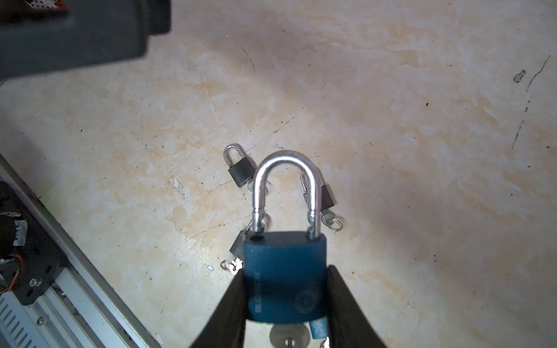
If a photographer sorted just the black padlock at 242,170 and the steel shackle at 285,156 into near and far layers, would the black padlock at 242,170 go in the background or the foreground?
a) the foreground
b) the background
b)
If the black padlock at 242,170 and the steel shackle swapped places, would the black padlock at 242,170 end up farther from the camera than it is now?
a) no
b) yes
a)
